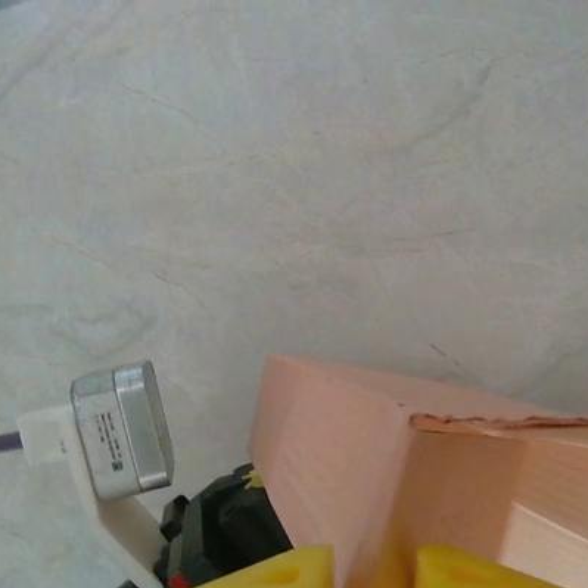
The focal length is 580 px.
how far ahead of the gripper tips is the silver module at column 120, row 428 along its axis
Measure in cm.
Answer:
9.0cm.
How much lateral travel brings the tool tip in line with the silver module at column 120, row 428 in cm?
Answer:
Left: 8.1cm.
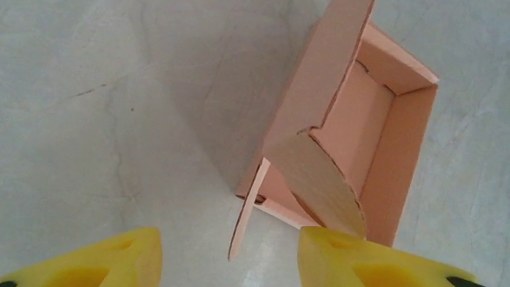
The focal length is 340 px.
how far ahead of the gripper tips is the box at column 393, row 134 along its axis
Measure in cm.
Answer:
17.6cm.
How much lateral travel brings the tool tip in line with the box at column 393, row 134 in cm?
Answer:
Right: 13.6cm.
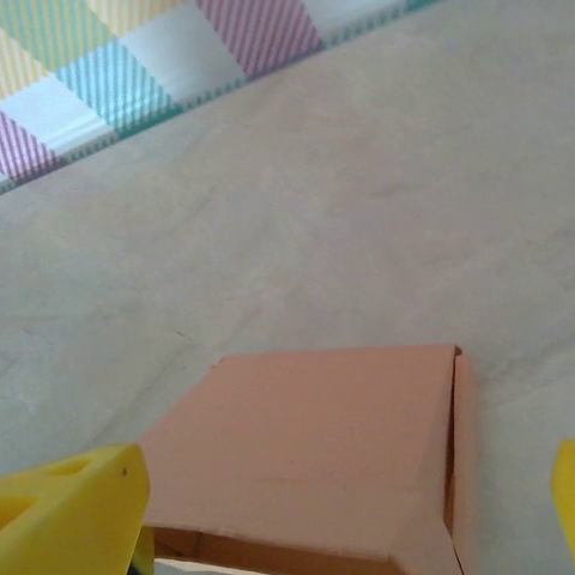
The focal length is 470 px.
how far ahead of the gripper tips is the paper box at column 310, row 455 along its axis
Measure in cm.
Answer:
7.3cm.
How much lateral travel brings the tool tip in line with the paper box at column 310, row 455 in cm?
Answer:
Left: 1.4cm.
